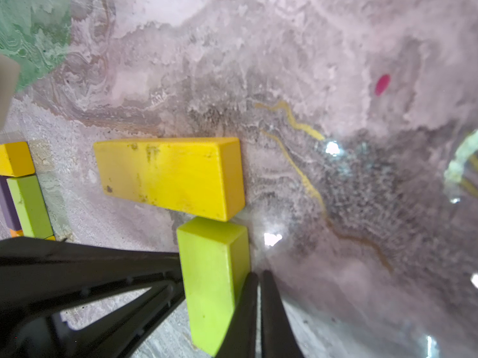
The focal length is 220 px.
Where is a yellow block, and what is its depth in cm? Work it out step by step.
Pixel: (182, 175)
Opposite edges: (168, 138), (169, 208)
Apparent size = √((169 − 168)² + (208 − 138)²) = 70 px
True size ≈ 2.9 cm
Depth = focal length × true size ÷ apparent size = 220 × 2.9 ÷ 70 = 9.1 cm
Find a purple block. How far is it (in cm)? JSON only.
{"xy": [6, 203], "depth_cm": 23.8}
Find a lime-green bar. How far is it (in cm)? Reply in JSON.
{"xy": [26, 192], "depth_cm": 20.8}
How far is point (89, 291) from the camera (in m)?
0.083
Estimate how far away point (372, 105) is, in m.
0.064
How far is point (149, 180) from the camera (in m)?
0.100
